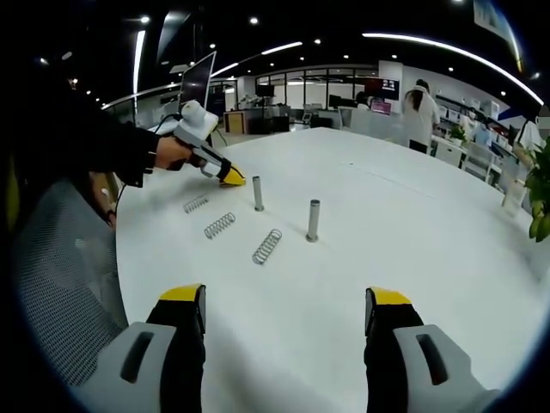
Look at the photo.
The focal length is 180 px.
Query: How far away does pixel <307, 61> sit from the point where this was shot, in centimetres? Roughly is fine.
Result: 451 cm
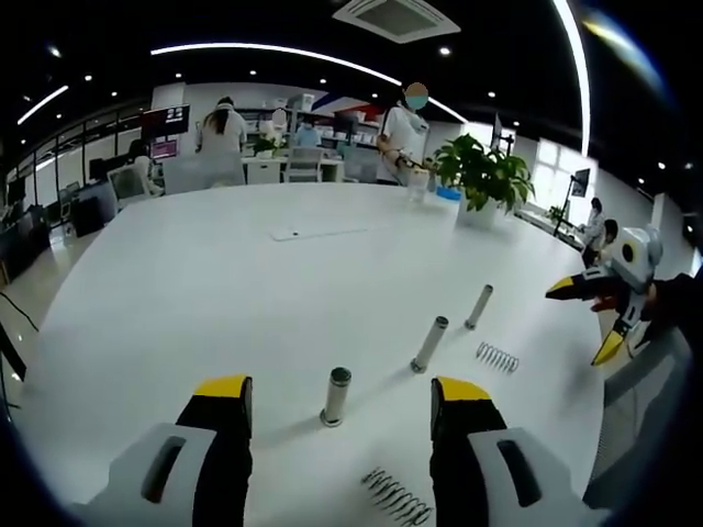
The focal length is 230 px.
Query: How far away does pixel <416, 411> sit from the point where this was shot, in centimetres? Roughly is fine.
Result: 15 cm
